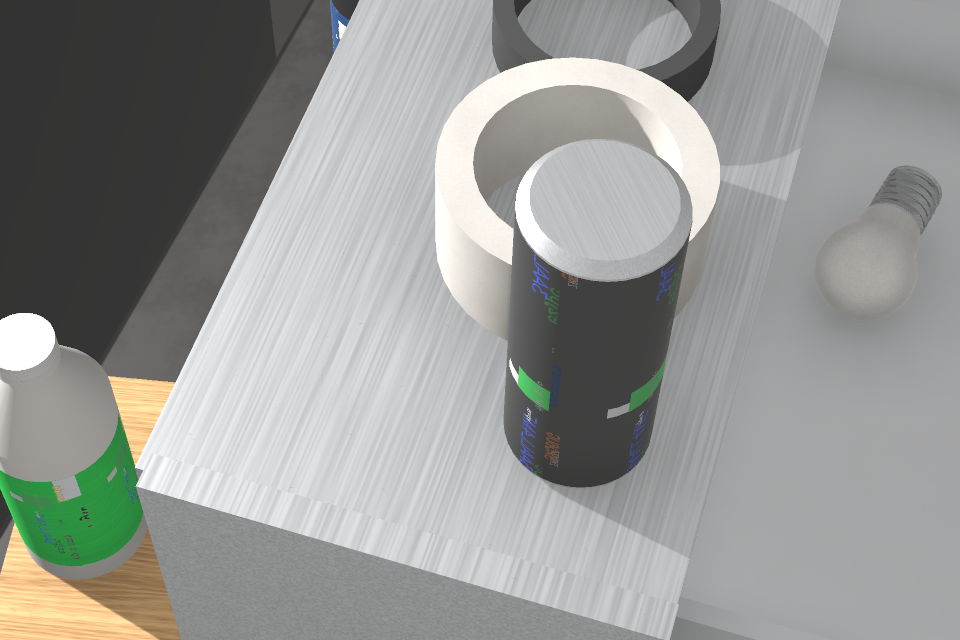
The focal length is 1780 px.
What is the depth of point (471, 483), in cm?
62.5
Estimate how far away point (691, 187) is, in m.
0.640
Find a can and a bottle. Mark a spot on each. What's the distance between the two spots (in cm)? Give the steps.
Can: at (592, 308), depth ≈ 52.8 cm
Bottle: at (64, 454), depth ≈ 79.8 cm
Offset in the image plane ≈ 22.9 cm
Depth offset = 79.8 - 52.8 = 27.0 cm
Distance = sqrt(offset in the image plane^2 + depth offset^2) = sqrt(22.9^2 + 27.0^2) = 35.4 cm
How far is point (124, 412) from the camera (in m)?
0.949
